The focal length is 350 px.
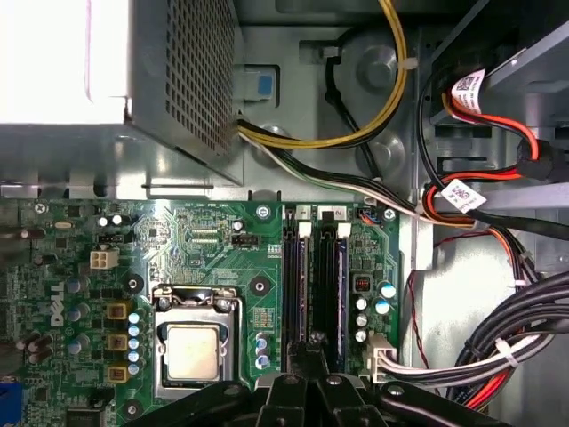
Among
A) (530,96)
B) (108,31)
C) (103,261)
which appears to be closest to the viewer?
(108,31)

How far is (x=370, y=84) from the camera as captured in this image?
0.698 feet

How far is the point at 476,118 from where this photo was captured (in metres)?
0.142

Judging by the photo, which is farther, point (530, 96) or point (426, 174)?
point (426, 174)

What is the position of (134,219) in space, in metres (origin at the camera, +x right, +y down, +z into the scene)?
(-0.088, 0.001, 0.206)

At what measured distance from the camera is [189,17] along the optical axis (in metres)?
0.101

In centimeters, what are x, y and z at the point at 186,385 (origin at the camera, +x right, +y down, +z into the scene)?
(-5.7, 9.7, 20.1)

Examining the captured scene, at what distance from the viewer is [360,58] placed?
0.213 metres

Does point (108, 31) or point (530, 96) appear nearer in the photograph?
point (108, 31)

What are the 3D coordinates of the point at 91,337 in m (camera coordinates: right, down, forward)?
(-0.115, 0.071, 0.207)

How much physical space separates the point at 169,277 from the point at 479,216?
0.163 m

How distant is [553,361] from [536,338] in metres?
0.107

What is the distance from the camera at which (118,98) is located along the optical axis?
6.4cm

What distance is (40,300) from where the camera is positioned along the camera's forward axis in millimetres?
208

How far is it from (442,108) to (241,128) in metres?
0.108

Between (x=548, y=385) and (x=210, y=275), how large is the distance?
0.730 ft

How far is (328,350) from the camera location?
19.1 centimetres

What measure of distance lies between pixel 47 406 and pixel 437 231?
25.8cm

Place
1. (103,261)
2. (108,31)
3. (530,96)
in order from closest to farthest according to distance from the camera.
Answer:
1. (108,31)
2. (530,96)
3. (103,261)

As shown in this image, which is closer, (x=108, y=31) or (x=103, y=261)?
(x=108, y=31)

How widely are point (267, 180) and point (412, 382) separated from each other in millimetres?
132

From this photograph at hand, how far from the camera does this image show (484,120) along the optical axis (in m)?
0.139

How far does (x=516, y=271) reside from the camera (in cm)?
16.4
